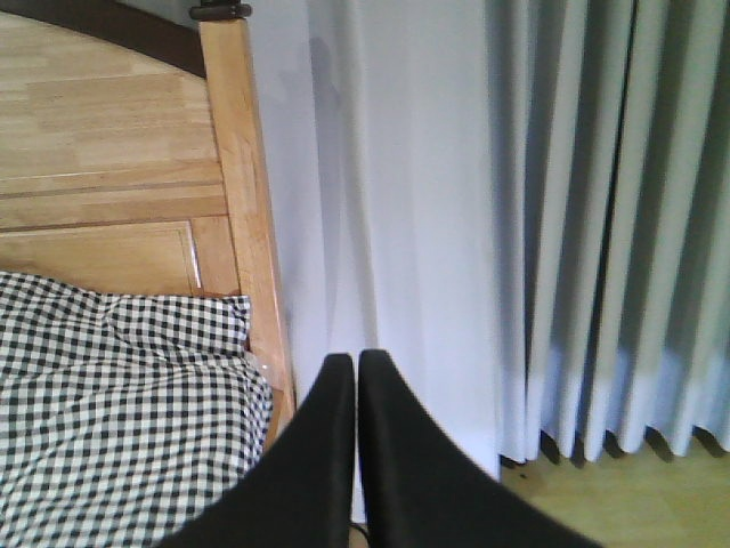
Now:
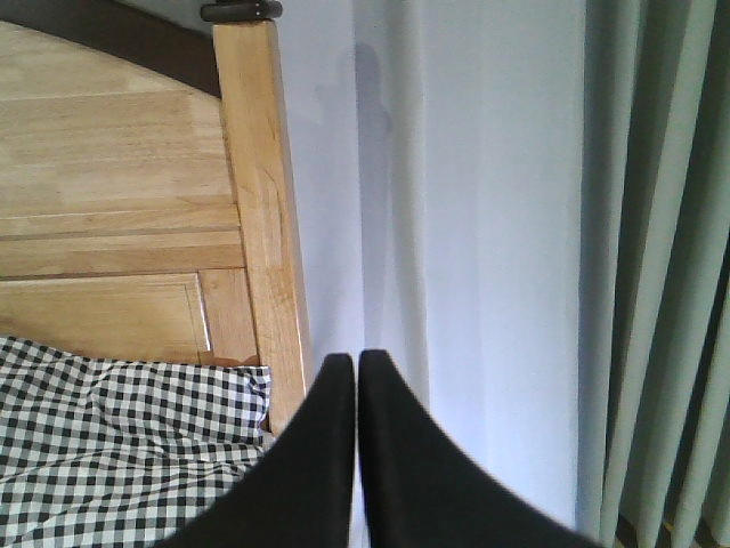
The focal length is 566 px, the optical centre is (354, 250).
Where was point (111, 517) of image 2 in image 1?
[131, 396]
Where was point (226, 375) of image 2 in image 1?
[214, 303]
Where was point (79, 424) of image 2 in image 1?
[98, 338]
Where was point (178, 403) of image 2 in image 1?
[176, 324]
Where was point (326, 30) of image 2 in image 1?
[287, 26]
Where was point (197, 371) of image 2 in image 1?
[190, 301]
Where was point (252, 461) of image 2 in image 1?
[237, 366]
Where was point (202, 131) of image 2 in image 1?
[192, 105]
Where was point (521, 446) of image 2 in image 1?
[452, 360]
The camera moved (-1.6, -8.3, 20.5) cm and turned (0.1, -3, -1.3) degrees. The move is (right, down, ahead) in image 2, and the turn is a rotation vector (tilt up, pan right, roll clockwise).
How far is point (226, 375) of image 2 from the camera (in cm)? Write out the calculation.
Match in image 1: (214, 303)
Lens distortion: small
Corrected for the turn = (214, 303) rotated by (-0.1, 3, 1.3) degrees = (244, 301)
Disparity in y = 301 - 375 = -74 px
Pixels from centre = 301 - 250 = 51 px
Depth = (focal length · move down - pixels from centre · move ahead) / disparity = (566 · (-8.3) - 51 · 20.5) / (-74) = (-4697.8 - 1045.5) / (-74) = -5743.3 / (-74) = 77.6 cm
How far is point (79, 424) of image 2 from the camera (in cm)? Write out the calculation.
Match in image 1: (98, 338)
Lens distortion: small
Corrected for the turn = (98, 338) rotated by (-0.1, 3, 1.3) degrees = (131, 332)
Disparity in y = 332 - 424 = -92 px
Pixels from centre = 332 - 250 = 82 px
Depth = (focal length · move down - pixels from centre · move ahead) / disparity = (566 · (-8.3) - 82 · 20.5) / (-92) = (-4697.8 - 1681) / (-92) = -6378.8 / (-92) = 69.3 cm
